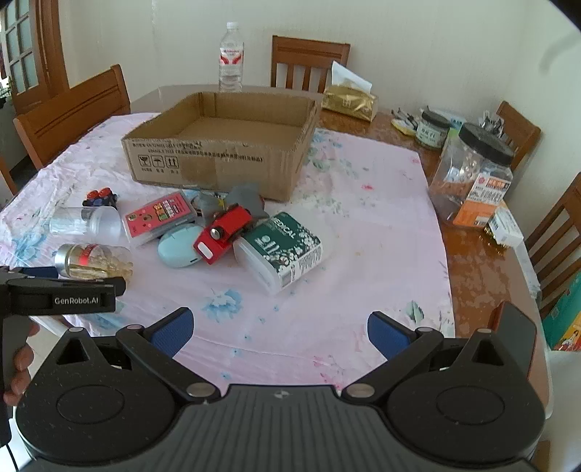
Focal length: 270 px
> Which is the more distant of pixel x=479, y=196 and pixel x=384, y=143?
pixel x=384, y=143
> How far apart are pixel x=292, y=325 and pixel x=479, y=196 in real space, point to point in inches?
12.2
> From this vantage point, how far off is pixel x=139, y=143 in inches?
12.3
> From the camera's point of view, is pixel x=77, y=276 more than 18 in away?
no
